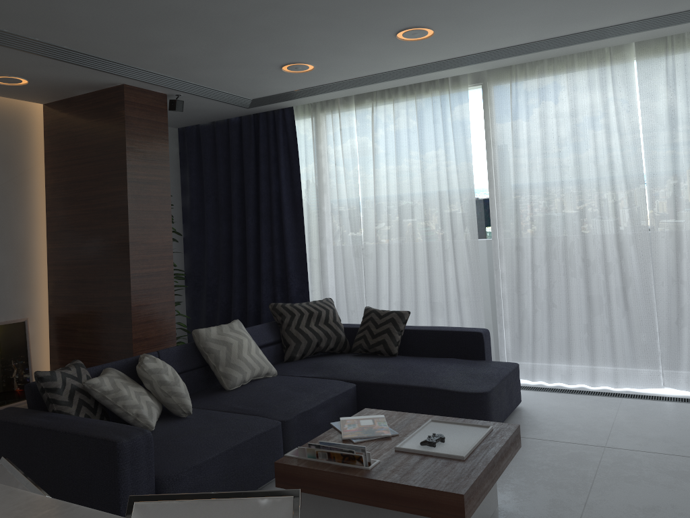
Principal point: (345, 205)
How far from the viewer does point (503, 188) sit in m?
4.87

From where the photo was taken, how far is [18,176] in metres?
5.14

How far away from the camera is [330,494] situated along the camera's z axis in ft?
7.52

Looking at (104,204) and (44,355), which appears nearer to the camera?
(104,204)

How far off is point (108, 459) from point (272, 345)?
227 centimetres

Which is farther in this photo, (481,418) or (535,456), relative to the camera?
(481,418)

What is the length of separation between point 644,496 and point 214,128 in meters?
5.13

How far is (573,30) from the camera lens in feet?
13.2

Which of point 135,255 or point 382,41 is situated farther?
point 135,255

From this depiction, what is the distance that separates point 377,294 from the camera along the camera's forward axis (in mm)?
5440

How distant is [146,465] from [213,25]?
8.00 feet

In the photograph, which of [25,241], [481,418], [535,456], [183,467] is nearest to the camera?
[183,467]

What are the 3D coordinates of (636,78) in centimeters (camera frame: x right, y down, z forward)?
(226, -98, 461)

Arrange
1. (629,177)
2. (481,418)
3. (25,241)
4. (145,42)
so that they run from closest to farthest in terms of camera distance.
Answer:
(481,418) → (145,42) → (629,177) → (25,241)

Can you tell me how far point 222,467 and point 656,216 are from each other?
3430mm

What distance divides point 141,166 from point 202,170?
5.58 ft

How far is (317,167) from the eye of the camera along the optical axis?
579 cm

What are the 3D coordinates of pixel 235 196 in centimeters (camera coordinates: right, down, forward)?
(-114, -10, 620)

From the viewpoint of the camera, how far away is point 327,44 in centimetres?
404

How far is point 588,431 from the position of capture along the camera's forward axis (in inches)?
141

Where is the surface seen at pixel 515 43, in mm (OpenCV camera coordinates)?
(1218, -1157, 4246)

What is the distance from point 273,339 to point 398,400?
1.25m

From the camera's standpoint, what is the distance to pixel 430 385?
144 inches
